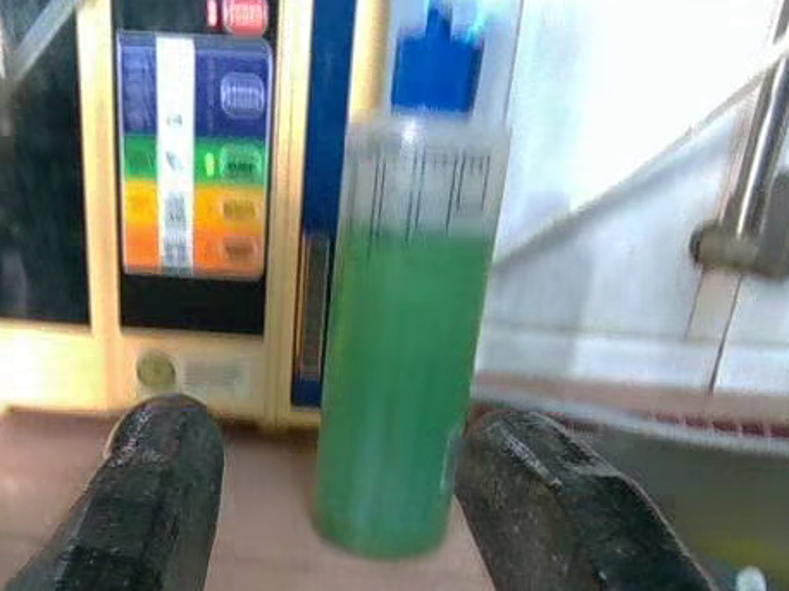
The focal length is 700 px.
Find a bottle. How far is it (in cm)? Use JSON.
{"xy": [421, 169], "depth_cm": 23.2}
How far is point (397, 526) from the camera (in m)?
0.275
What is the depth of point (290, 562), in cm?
27.5
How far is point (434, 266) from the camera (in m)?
0.240
